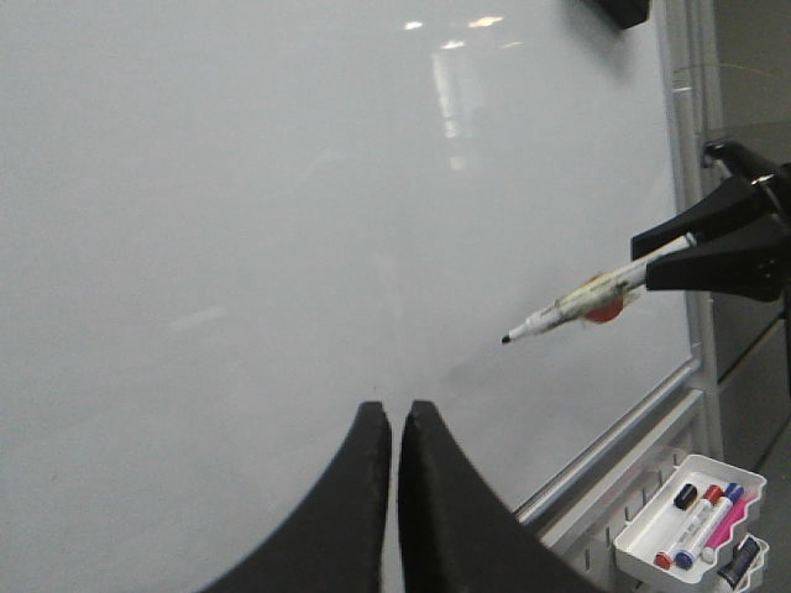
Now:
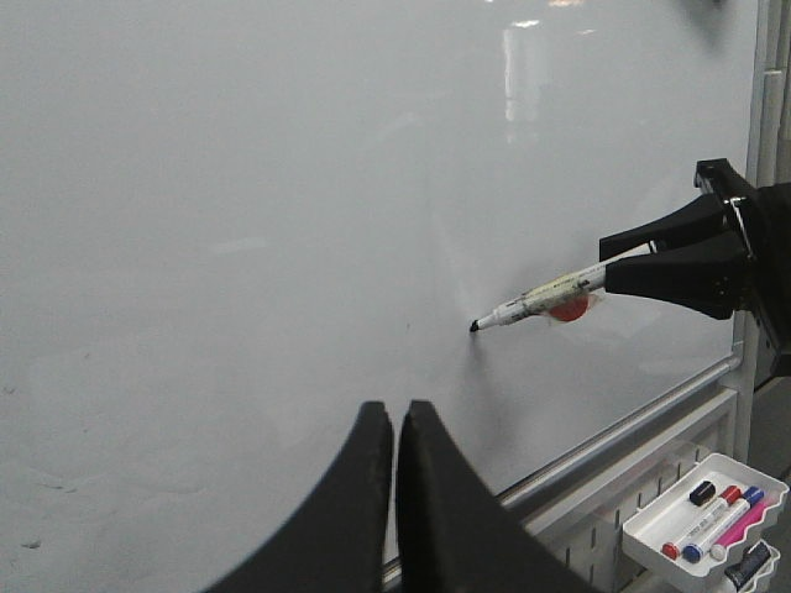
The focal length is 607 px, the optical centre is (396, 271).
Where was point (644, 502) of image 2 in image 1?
[631, 514]
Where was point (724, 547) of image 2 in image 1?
[714, 550]
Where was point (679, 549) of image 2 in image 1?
[670, 557]
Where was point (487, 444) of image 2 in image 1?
hidden
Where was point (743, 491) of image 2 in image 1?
[724, 489]
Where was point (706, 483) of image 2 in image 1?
[688, 486]
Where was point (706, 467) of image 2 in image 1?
[686, 469]
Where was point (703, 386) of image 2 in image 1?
[672, 391]
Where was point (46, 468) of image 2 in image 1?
out of view
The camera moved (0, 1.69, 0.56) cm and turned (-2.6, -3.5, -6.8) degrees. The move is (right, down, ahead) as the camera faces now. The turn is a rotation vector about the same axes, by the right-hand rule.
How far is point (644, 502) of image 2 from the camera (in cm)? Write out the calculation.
Same point in image 1: (631, 514)
Lens distortion: small
Corrected for the turn = (631, 514) rotated by (2.6, 3.5, 6.8) degrees = (641, 516)
Shift in y = 516 - 502 = 14 px
Pixels from centre = 516 - 271 = 245 px
Depth = (focal length * move down - pixels from centre * move ahead) / shift = (607 * 1.69 - 245 * 0.56) / 14 = (1025.83 - 137.2) / 14 = 888.63 / 14 = 63.5 cm
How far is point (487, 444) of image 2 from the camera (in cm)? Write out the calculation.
Same point in image 1: hidden, so can't triangulate
Depth by eye: about 45.7 cm
